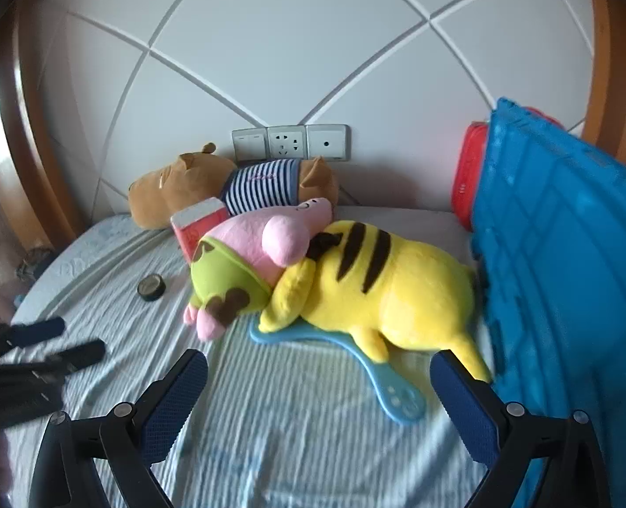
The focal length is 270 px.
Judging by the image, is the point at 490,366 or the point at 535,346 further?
the point at 490,366

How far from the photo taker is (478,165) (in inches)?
15.90

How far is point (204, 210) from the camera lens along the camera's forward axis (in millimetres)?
403

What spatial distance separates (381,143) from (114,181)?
73.6 centimetres

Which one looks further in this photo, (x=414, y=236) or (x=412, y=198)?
(x=412, y=198)

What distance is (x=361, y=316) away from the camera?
29.8 centimetres

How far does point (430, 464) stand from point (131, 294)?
54.7 centimetres

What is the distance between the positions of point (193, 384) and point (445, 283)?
0.259 meters

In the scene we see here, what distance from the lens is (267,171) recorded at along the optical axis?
487 millimetres

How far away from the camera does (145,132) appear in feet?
1.759

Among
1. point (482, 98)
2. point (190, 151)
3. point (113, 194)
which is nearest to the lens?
point (482, 98)

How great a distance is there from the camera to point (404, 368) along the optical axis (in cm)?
30.9

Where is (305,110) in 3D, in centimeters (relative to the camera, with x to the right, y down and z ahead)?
(-1.7, -29.8, 50.8)

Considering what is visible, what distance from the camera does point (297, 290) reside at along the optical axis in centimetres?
29.3

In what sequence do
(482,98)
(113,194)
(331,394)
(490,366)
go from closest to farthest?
(490,366) → (331,394) → (482,98) → (113,194)

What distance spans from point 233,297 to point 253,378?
4.49 inches

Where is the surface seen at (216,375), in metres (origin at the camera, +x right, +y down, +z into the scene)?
(-0.128, 0.158, 0.316)

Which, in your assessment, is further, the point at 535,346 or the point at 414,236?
the point at 414,236

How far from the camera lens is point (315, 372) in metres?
0.317

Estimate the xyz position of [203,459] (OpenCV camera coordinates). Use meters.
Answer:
(-0.130, 0.236, 0.228)

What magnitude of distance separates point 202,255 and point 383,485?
1.104ft

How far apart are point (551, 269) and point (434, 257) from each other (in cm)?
14.4

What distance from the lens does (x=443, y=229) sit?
0.526 metres
